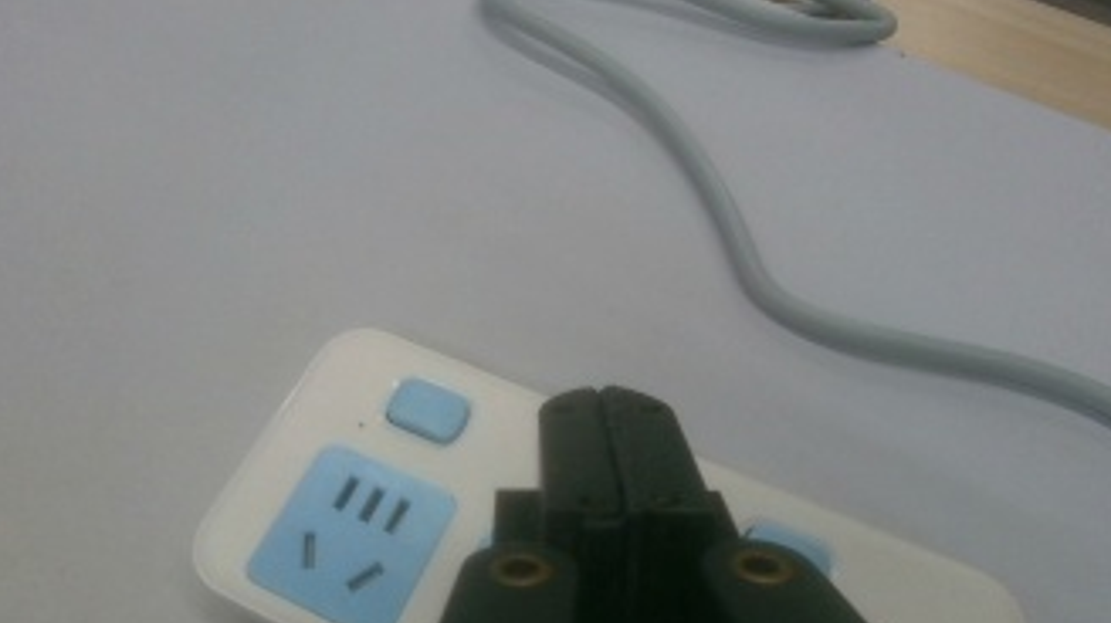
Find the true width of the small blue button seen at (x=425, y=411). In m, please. 0.013
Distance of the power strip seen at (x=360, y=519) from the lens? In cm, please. 15.7
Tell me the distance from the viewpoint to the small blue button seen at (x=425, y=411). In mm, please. 168
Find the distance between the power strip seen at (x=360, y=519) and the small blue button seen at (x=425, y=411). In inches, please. 1.1
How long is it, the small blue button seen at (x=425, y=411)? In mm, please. 18
